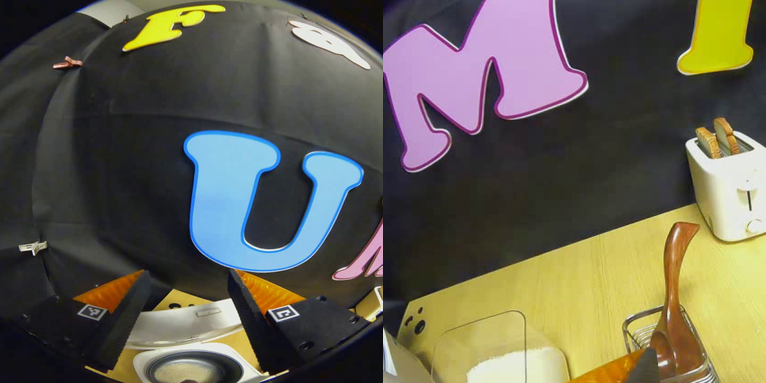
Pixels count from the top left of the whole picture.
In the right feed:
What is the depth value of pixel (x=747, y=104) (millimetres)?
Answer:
approx. 495 millimetres
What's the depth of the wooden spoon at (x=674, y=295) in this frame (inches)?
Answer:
approx. 10.4 inches
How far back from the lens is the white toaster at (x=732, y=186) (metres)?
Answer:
approx. 0.396 metres
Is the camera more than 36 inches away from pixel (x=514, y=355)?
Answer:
no
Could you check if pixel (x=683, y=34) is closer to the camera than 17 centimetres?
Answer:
no
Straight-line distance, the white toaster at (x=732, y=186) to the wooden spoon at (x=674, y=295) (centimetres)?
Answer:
approx. 23.4 centimetres
